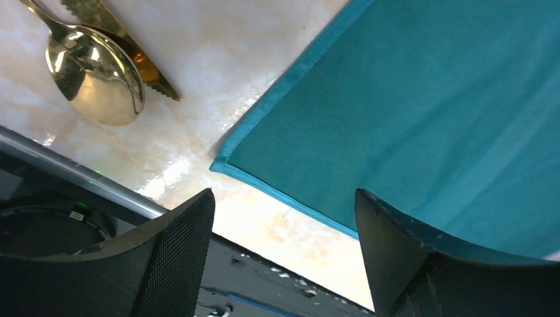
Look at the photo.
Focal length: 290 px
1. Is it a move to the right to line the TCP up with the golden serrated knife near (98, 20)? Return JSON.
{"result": false}
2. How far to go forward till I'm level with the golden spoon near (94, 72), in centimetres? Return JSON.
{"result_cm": 2.9}
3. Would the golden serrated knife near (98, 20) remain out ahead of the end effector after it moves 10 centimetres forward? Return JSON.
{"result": false}
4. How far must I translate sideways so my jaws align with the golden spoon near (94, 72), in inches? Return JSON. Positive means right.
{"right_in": -3.4}
